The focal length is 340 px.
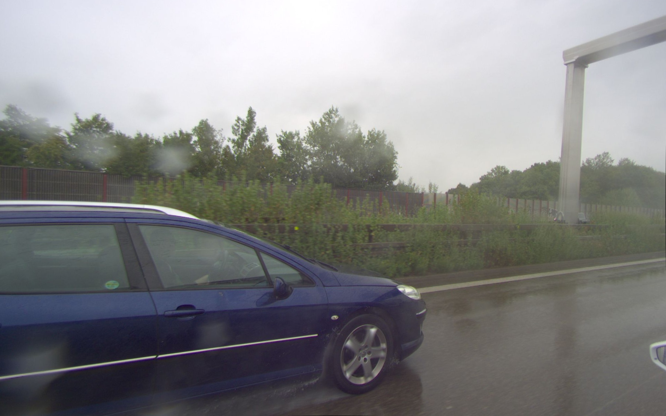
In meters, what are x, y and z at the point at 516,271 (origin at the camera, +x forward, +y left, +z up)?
(9.98, -5.28, -1.71)

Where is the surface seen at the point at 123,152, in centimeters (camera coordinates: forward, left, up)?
(2379, 1479, 387)

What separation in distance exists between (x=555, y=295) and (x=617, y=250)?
4.85 meters

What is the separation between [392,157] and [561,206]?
961 inches

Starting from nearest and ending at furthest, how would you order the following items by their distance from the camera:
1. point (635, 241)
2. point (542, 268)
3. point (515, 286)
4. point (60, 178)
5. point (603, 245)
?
point (515, 286) < point (542, 268) < point (603, 245) < point (635, 241) < point (60, 178)

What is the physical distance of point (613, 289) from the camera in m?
12.8

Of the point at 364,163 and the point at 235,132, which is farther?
the point at 364,163

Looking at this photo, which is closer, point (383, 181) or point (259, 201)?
point (259, 201)

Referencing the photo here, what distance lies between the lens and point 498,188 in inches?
410

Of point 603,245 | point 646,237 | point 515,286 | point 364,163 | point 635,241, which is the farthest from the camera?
point 364,163

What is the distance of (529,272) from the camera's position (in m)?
8.48

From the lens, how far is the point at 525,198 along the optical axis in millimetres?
13211

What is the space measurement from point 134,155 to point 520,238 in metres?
24.7

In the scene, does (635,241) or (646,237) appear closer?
(635,241)

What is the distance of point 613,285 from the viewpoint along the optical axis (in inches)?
507

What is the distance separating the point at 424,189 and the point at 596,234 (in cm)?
3122

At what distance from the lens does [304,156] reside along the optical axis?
111 feet

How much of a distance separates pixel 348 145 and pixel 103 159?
65.0ft

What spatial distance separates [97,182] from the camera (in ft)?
74.8

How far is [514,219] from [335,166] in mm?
22335

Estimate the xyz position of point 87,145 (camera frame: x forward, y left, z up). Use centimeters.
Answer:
(2435, 1770, 447)

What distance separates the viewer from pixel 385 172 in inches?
1564

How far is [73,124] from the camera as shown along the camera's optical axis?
24.9 metres
